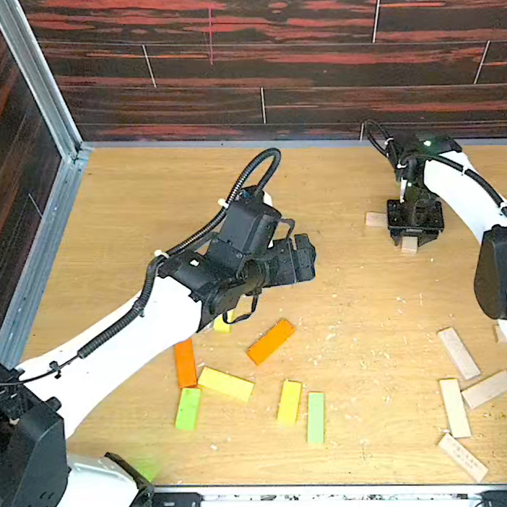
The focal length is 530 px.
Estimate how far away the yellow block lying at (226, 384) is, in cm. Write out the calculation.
Edge pixels: (199, 375), (253, 393)
Real span ~ 9.4 cm
Span in pixels = sqrt((253 - 199)**2 + (393 - 375)**2) = 57 px
Depth = focal length * real span / span in pixels = 530 * 9.4 / 57 = 87.4 cm
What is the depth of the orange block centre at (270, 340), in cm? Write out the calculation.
Edge pixels: (250, 357), (290, 322)
Real span ~ 9.1 cm
Span in pixels = sqrt((290 - 250)**2 + (357 - 322)**2) = 53 px
Depth = focal length * real span / span in pixels = 530 * 9.1 / 53 = 91.0 cm
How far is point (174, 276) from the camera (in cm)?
57.8
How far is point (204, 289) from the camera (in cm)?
56.9
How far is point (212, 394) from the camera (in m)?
0.864
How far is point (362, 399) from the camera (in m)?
0.860
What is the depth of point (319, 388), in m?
0.870
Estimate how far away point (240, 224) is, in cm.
62.7
